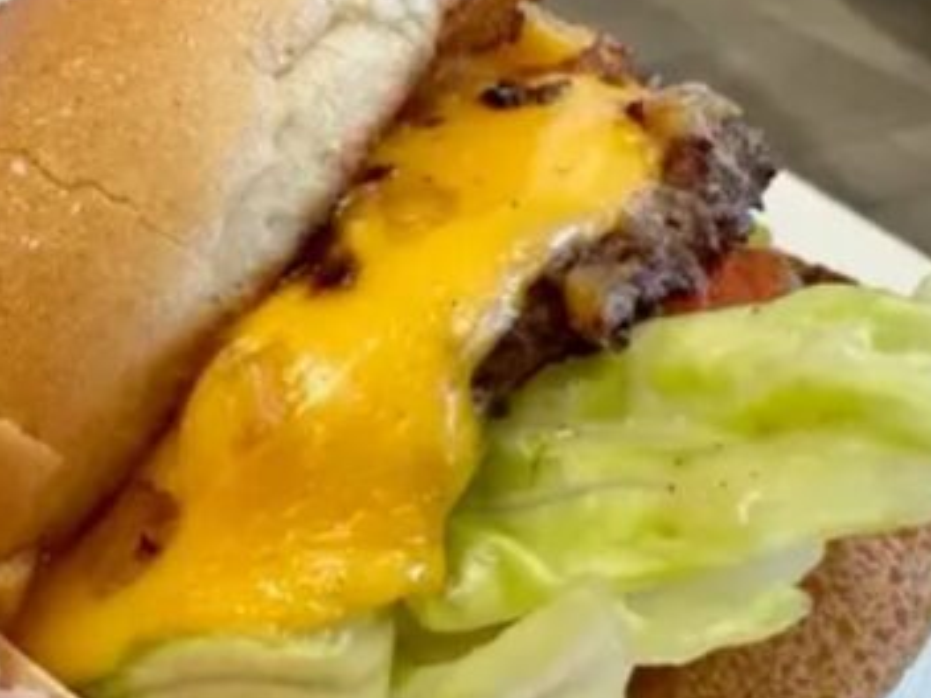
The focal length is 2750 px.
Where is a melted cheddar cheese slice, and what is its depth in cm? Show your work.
Pixel: (353, 376)
Opposite edges: (80, 683), (596, 77)
Size in pixels = sqrt((596 - 80)**2 + (683 - 77)**2) = 796 px
Actual size ~ 8.3 cm
Distance = focal length * actual size / size in pixels = 2750 * 8.3 / 796 = 28.7 cm
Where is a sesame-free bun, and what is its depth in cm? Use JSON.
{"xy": [162, 146], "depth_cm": 28.5}
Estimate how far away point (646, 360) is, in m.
0.295
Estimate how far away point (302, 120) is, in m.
0.292
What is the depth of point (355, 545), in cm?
27.9
